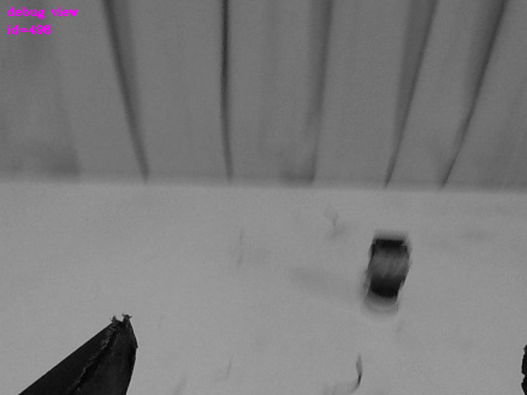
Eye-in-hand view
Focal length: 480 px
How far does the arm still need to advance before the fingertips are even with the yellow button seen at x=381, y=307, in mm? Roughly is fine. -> 286 mm.
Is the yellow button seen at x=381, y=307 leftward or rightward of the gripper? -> Right, no doubt.
